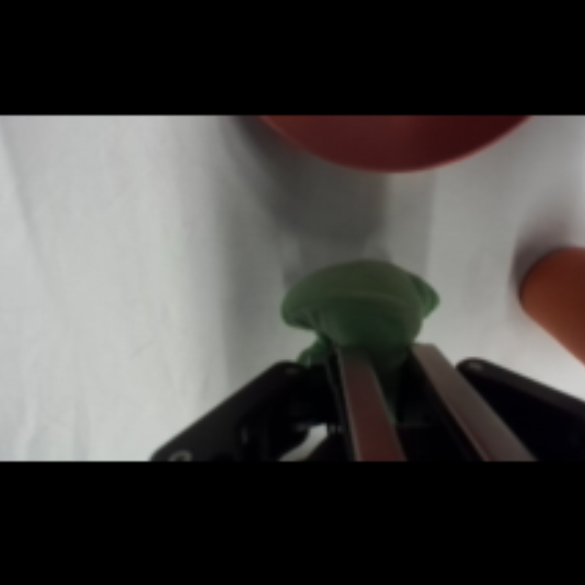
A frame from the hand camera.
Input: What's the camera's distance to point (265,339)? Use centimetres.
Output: Estimated at 24.5 cm.
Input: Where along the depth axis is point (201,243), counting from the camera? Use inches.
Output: The camera is 8.7 in from point (201,243).
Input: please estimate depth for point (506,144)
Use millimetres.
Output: Somewhere near 205 mm.
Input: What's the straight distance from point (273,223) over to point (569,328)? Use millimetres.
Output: That's roughly 186 mm.
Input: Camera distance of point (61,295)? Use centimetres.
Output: About 23.0 cm from the camera.
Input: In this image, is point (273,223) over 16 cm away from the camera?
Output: yes
